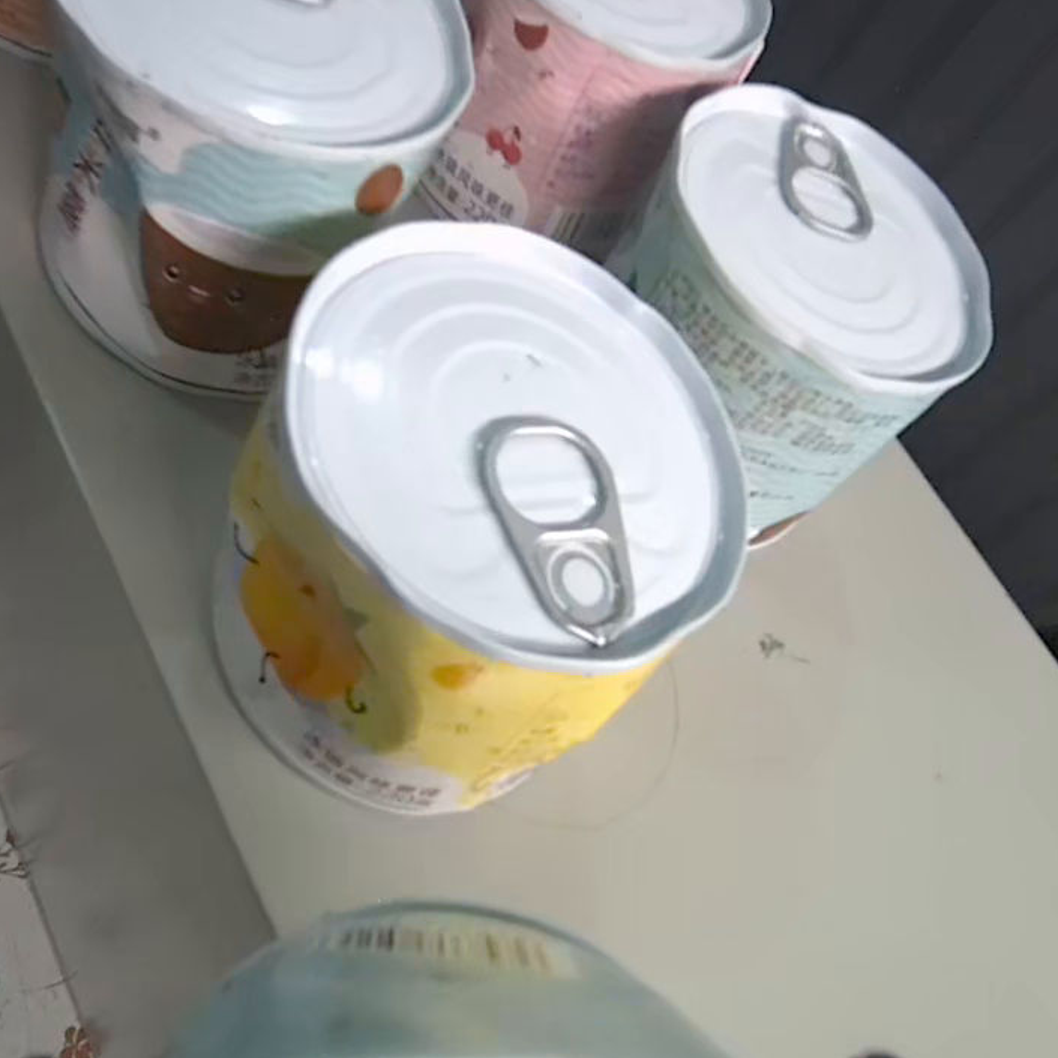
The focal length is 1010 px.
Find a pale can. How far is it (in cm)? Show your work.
Pixel: (805, 258)
Edge pixels: (722, 92), (889, 443)
Apparent size = sqrt((889 - 722)**2 + (443 - 92)**2) = 389 px
Real size ~ 8.0 cm
Distance = focal length * real size / apparent size = 1010 * 8.0 / 389 = 20.8 cm
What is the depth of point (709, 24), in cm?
23.0
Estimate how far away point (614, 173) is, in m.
0.239
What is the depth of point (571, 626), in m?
0.138
